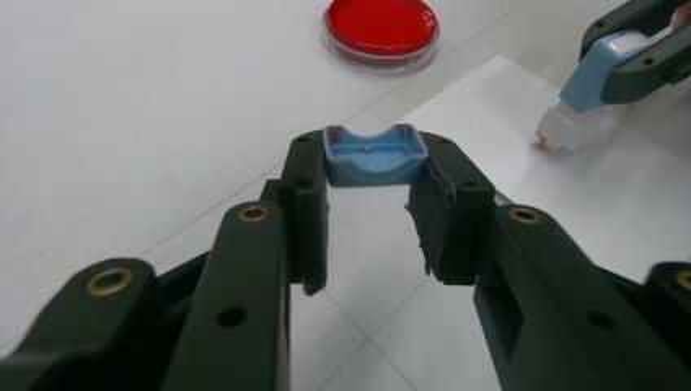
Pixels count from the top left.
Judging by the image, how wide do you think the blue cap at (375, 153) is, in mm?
12mm
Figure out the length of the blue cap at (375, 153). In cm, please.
2.4cm
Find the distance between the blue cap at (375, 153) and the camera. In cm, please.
8.5cm
